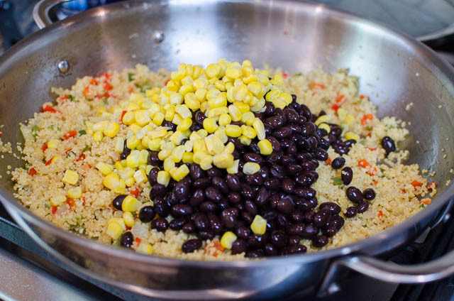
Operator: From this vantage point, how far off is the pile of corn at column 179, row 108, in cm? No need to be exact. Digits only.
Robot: 39
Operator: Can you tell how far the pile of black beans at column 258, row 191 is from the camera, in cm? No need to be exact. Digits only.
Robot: 35
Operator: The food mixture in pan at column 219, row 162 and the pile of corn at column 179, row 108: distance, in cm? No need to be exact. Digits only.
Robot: 6
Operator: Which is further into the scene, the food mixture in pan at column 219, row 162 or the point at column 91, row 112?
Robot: point at column 91, row 112
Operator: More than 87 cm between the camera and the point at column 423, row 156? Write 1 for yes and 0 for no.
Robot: 0
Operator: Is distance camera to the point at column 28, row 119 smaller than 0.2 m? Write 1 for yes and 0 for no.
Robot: 0
